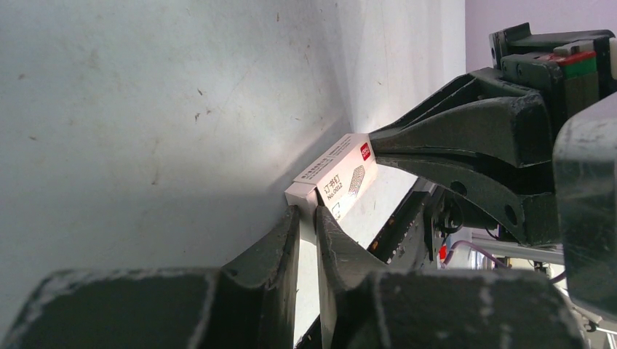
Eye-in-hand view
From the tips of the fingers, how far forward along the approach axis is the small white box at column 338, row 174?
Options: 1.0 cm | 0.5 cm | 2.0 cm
2.0 cm
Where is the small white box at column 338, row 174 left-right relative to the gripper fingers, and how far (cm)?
right 1.6 cm
